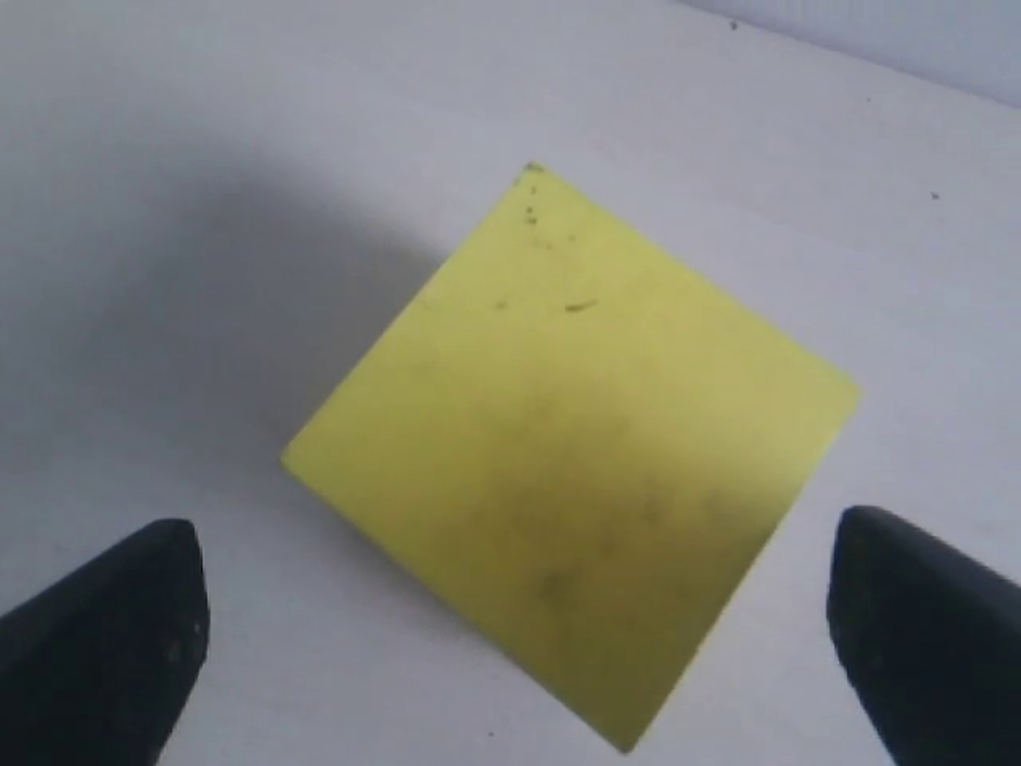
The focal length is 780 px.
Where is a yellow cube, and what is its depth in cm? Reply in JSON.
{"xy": [575, 439], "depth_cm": 10.7}
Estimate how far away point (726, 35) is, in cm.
19.7
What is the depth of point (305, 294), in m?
0.175
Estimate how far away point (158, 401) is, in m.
0.167
